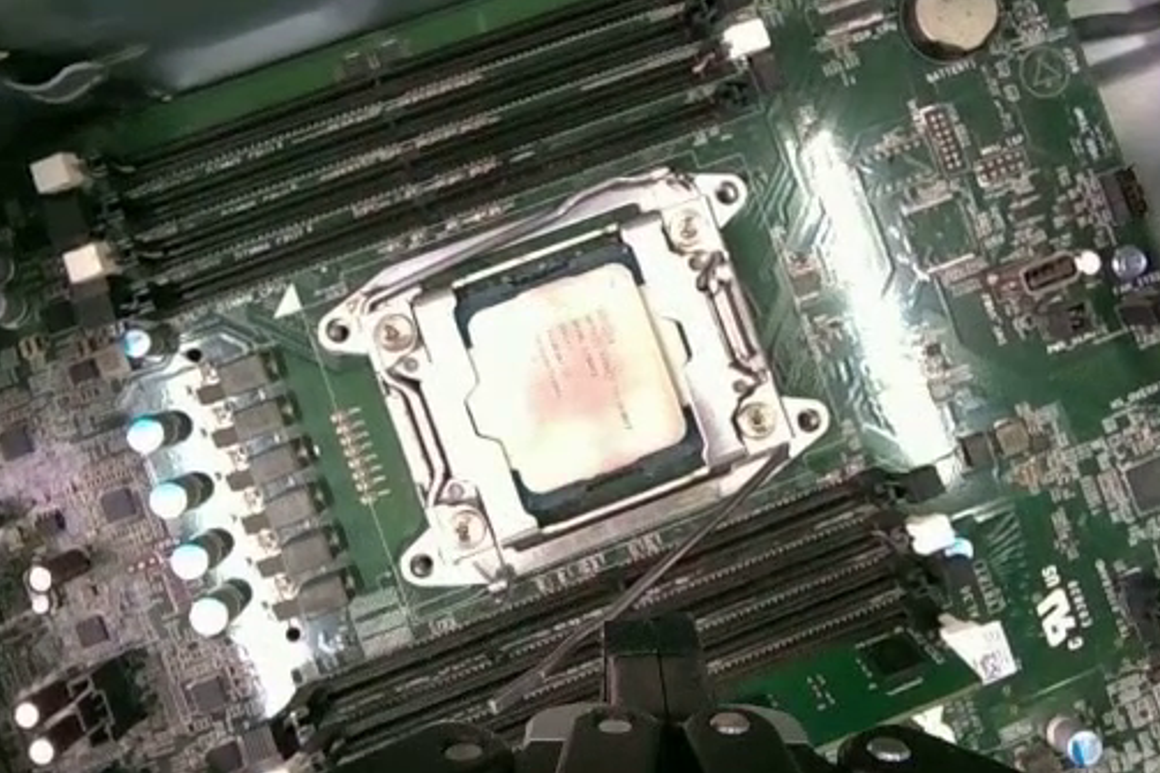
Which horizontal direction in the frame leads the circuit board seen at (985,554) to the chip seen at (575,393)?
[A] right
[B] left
B

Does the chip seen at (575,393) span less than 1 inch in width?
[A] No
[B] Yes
A

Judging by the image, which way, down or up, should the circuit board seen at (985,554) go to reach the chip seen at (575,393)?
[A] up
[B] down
A

